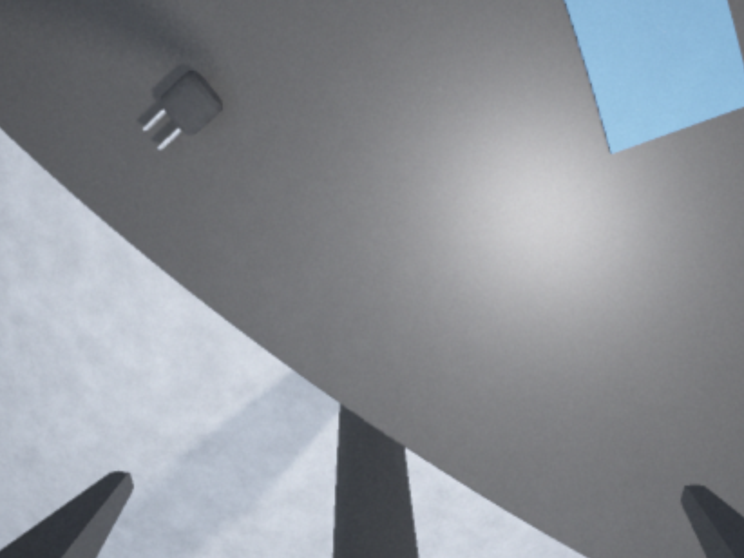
- fingertip centering move for the plug: left: 11.1 cm / up: 6.4 cm
- TCP correction for the tile: right: 13.1 cm / up: 9.9 cm
- Cam-frame end effector up/down to face the point at (x=332, y=105): up
- the point at (x=332, y=105) side relative to gripper (left/right): left
